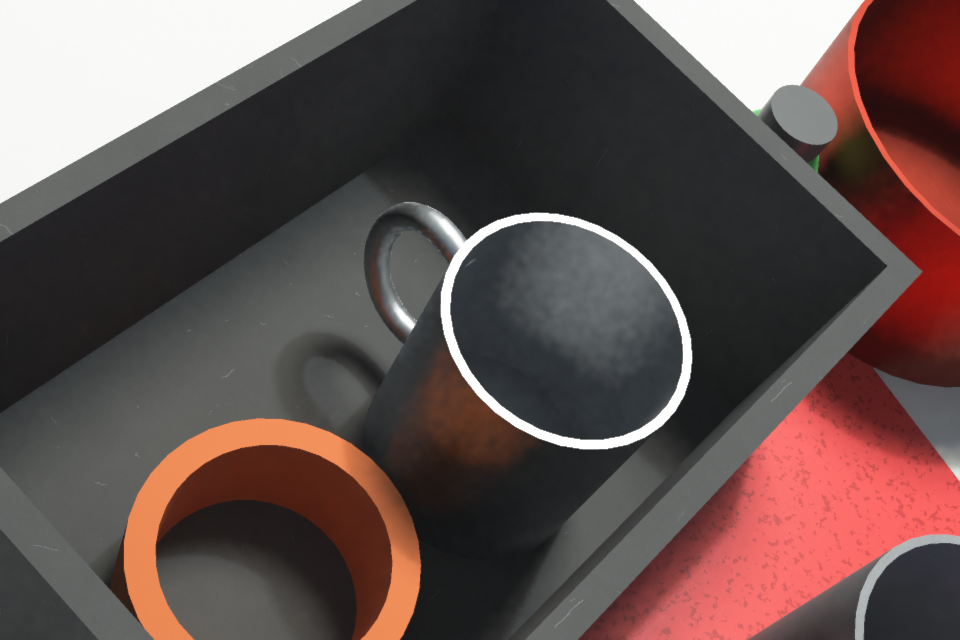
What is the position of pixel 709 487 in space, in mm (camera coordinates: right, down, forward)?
(70, 51, 422)

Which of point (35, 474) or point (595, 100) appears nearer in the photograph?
point (35, 474)

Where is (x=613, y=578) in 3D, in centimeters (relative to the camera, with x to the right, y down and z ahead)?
(3.8, 7.4, 39.6)

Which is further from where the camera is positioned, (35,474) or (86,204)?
(35,474)

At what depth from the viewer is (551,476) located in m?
0.451

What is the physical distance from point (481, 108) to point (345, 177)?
0.067 metres

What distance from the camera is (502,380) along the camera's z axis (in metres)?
0.553

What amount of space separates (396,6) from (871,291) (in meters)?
0.193

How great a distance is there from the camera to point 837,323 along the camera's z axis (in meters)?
0.472

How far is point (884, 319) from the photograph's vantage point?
602 millimetres

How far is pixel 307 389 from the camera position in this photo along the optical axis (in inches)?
20.78

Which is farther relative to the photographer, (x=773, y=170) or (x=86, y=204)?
(x=773, y=170)

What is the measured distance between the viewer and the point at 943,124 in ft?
2.346

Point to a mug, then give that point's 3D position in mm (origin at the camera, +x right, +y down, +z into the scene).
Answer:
(538, 355), at (23, 14, 545)

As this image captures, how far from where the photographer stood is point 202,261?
1.712 ft

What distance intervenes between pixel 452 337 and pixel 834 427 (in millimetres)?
237

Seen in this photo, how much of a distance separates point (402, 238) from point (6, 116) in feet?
0.540

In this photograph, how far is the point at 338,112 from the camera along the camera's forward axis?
51.0 centimetres
